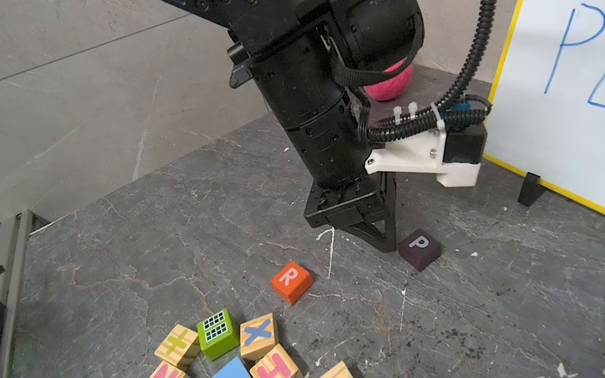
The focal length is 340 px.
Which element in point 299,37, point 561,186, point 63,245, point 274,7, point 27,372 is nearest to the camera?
point 274,7

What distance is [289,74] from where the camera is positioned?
23.5 centimetres

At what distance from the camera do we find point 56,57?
1.915 ft

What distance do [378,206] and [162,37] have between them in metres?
0.540

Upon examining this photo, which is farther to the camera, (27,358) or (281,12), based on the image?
(27,358)

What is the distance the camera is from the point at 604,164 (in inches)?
10.51

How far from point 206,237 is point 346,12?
1.013 ft

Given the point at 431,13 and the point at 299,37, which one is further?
the point at 431,13

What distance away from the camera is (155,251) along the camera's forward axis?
1.482ft

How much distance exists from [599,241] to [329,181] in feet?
0.824

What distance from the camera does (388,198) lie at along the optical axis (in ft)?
0.870

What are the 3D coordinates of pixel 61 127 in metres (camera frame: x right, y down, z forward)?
(-0.378, -0.091, 0.618)

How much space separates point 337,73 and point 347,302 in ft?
0.612

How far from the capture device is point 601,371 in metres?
0.201

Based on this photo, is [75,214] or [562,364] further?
[75,214]

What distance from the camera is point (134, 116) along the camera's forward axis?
65.8 centimetres

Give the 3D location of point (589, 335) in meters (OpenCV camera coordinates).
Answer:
(0.213, 0.102, 0.219)

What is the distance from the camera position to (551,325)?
9.18 inches

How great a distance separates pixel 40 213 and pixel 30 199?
2.7cm

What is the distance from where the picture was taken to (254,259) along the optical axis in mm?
389

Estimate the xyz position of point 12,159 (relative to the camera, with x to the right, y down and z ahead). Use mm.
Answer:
(-440, -41, 606)

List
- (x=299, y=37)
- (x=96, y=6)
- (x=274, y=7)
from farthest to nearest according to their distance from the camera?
(x=96, y=6) → (x=299, y=37) → (x=274, y=7)

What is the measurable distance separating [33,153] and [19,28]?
0.563 feet
